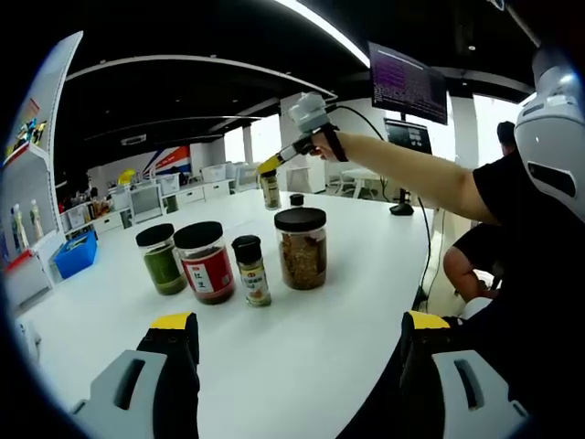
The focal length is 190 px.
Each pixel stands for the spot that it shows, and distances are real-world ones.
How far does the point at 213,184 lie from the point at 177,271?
2.406 metres

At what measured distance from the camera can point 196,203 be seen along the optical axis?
7.482 feet

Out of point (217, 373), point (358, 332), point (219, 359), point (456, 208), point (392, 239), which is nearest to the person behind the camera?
point (217, 373)

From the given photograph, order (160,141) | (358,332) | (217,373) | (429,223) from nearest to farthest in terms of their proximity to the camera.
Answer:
(217,373)
(358,332)
(429,223)
(160,141)

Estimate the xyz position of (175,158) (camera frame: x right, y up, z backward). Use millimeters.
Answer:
(-4431, 2299, -5578)

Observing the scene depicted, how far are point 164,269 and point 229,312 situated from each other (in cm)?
14.8

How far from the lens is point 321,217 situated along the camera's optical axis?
293 mm

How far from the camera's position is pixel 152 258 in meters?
0.267

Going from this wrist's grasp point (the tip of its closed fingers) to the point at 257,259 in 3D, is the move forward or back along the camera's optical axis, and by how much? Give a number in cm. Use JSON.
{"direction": "forward", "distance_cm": 13.5}

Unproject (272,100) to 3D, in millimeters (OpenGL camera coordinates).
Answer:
(-700, 3251, -4336)

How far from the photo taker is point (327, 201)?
0.899 meters

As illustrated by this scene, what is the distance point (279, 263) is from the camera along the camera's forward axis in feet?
1.327

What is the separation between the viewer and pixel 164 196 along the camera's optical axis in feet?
6.348

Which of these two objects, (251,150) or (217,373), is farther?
(251,150)

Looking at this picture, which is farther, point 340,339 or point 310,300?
point 310,300

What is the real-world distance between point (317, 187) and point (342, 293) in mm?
4332

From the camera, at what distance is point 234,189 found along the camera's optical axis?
107.86 inches

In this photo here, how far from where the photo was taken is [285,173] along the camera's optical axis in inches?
135.22

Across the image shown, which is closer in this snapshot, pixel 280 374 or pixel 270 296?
pixel 280 374

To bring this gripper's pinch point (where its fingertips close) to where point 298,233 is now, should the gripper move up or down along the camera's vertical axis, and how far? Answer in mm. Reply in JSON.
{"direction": "up", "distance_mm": 35}

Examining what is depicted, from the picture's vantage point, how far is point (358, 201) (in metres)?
0.869

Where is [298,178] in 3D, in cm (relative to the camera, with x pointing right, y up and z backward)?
(-1.9, 94.3, -404.1)

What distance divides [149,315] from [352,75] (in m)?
4.602

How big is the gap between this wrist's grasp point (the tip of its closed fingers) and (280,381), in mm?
129

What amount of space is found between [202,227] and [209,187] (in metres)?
2.396

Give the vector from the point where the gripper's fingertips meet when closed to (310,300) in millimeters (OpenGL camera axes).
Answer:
(20, -72, -167)

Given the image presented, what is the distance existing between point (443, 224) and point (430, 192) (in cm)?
305.4
